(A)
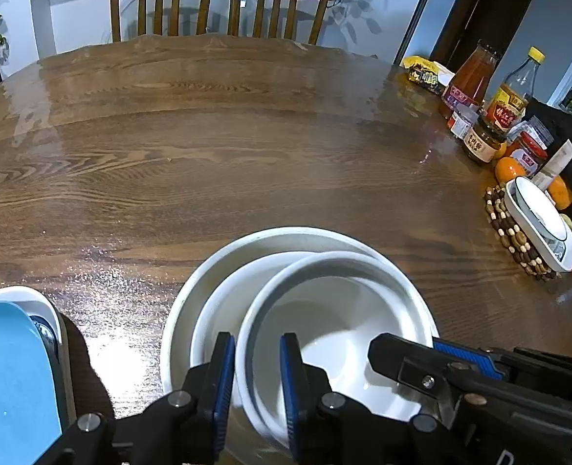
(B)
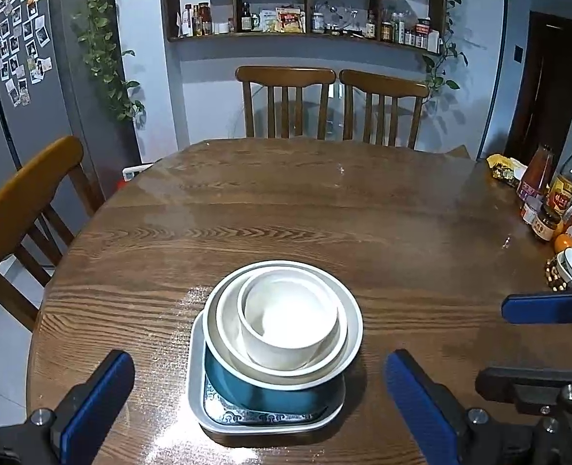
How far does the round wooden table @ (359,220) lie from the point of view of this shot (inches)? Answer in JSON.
{"value_in": 19.7}
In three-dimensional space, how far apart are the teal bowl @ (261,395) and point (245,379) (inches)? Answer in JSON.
{"value_in": 1.2}
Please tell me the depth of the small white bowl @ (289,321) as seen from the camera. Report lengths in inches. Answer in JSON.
{"value_in": 10.9}
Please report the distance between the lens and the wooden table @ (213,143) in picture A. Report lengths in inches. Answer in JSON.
{"value_in": 11.3}
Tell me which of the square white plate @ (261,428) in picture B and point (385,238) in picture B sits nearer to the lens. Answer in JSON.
{"value": "square white plate @ (261,428) in picture B"}
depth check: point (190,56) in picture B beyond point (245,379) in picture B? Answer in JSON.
{"value": true}
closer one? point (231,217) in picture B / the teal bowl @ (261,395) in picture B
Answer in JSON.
{"value": "teal bowl @ (261,395) in picture B"}
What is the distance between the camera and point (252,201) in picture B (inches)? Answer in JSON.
{"value_in": 21.1}
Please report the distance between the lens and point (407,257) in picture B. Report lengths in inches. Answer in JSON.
{"value_in": 17.0}
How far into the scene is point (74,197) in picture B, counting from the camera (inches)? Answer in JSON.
{"value_in": 43.6}
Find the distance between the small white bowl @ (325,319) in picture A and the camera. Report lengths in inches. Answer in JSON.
{"value_in": 5.8}
